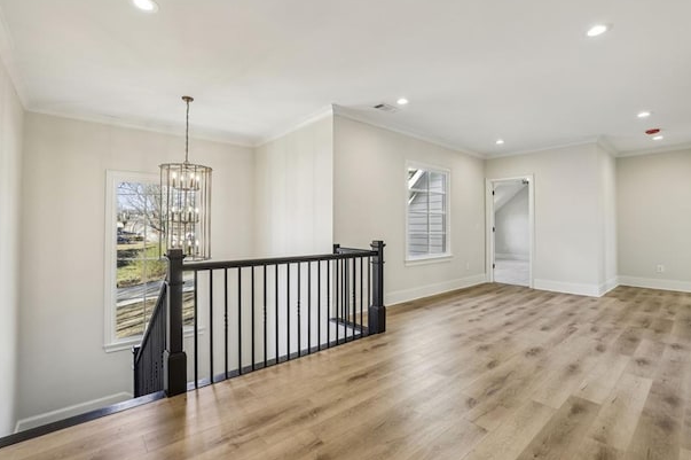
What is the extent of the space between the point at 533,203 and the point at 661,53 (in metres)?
3.49

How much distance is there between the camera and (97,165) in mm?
4227

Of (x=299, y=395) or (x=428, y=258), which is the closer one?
(x=299, y=395)

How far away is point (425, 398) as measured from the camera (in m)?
2.20

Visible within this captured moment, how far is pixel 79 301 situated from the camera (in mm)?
4069

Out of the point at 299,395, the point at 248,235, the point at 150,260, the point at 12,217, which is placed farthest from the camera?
the point at 248,235

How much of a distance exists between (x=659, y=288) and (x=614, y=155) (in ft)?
8.53

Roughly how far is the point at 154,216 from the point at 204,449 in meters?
3.91

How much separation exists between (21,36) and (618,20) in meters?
4.39

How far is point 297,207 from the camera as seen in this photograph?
4.68 meters

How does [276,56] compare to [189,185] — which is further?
[189,185]

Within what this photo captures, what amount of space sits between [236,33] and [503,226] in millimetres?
11214

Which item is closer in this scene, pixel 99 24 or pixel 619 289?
pixel 99 24

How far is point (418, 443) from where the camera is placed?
1.74 m

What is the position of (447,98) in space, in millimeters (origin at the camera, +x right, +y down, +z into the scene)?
(1169, -1516, 3794)

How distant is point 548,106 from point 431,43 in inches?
89.6

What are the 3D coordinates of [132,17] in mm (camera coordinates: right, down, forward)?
(-1494, -1485, 2273)

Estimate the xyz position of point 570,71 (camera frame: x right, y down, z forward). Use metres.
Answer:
(2.13, -1.50, 3.15)

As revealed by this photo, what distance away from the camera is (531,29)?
2.46m

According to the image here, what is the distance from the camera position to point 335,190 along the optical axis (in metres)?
4.10

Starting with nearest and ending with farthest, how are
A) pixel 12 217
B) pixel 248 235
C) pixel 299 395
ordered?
pixel 299 395, pixel 12 217, pixel 248 235

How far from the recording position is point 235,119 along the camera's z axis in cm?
448

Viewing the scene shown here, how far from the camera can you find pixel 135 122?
4431 mm
